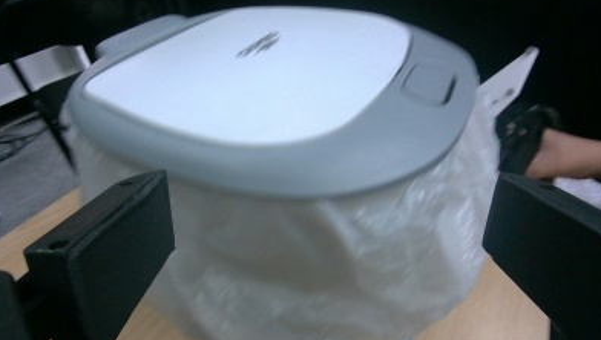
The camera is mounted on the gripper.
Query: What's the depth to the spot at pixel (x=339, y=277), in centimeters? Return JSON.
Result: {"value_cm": 14.2}
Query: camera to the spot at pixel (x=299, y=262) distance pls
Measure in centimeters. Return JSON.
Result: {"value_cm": 14.0}
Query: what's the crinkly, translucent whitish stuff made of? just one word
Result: plastic
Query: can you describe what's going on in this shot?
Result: a bin-like container with a white and grey lid sits on a light wooden table, with translucent crinkly plastic hanging around its sides. two dark gripper fingers are on either side of it in the foreground. the background is mostly dark, with part of a person's arm or hand at the right edge.
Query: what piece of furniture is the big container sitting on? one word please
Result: table
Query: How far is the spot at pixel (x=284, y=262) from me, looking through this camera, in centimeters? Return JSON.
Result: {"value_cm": 14.3}
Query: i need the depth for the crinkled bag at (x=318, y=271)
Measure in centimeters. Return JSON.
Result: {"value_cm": 14.2}
